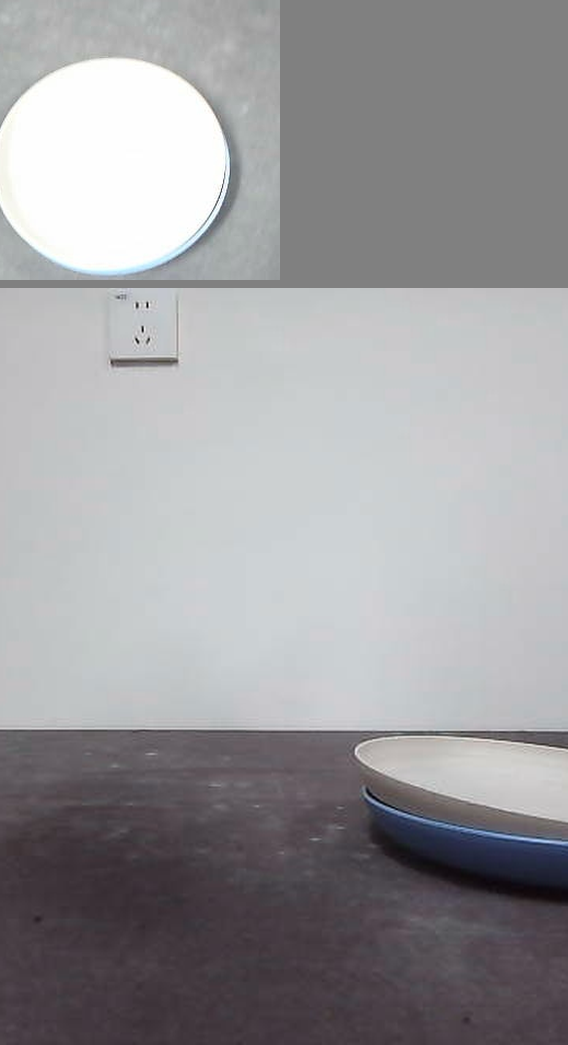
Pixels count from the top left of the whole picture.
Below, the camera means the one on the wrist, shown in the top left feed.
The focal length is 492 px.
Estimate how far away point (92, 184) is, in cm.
45.3
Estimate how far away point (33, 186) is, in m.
0.451
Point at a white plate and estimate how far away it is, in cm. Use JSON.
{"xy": [111, 162], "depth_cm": 46.1}
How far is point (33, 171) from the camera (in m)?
0.459
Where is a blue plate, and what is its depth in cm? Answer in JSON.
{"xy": [220, 194], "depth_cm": 41.2}
